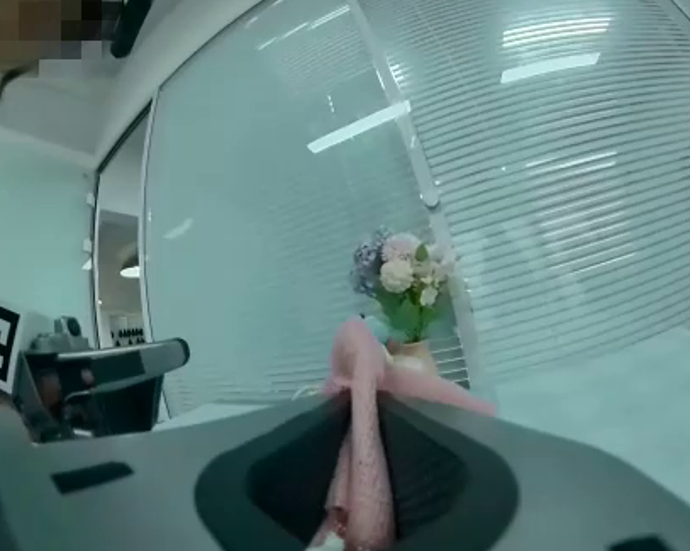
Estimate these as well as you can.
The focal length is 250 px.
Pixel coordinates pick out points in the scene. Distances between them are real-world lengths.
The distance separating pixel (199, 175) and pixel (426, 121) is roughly 76.2cm.
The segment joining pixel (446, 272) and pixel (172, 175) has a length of 108.0cm.
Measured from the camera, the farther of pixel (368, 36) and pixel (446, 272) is pixel (368, 36).
